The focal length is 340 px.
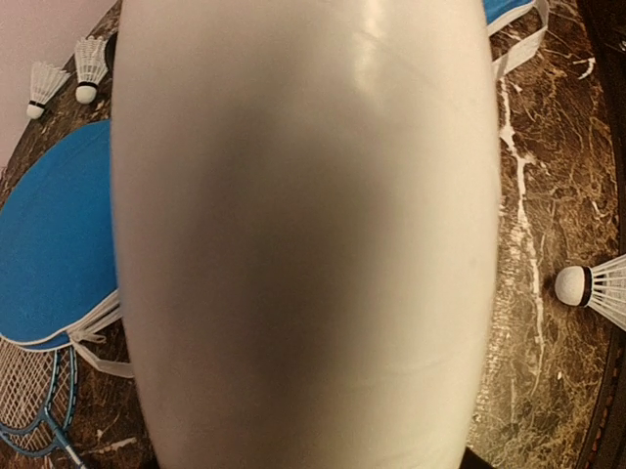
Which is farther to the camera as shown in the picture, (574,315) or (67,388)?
(67,388)

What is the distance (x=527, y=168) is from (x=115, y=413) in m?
0.377

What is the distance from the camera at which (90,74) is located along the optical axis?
312 mm

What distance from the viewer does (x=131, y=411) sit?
213 mm

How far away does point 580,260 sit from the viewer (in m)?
0.186

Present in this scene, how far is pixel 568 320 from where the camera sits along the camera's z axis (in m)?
0.176

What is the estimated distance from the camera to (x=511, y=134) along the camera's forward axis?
0.224 m

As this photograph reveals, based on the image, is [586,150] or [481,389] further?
[586,150]

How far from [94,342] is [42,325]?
0.047 m

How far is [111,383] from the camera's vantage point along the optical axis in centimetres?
22.4

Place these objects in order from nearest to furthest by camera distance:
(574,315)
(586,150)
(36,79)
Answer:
(574,315) < (586,150) < (36,79)

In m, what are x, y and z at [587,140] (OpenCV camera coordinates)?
(0.243, -0.082, 0.209)

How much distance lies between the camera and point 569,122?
0.216 metres

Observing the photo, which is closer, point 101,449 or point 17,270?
point 101,449

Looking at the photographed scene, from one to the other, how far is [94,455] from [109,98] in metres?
0.373

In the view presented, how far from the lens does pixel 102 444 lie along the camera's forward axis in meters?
0.208

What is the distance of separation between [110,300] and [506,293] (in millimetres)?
274

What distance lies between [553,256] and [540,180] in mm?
59

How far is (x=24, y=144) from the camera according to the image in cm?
34.7

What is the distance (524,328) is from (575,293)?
42 millimetres

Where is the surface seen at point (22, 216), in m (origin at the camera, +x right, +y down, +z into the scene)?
(-0.282, -0.020, 0.252)

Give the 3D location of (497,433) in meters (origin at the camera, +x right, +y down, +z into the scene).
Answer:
(0.125, 0.128, 0.166)

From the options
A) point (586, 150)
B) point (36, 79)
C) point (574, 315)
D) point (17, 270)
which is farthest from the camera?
point (36, 79)
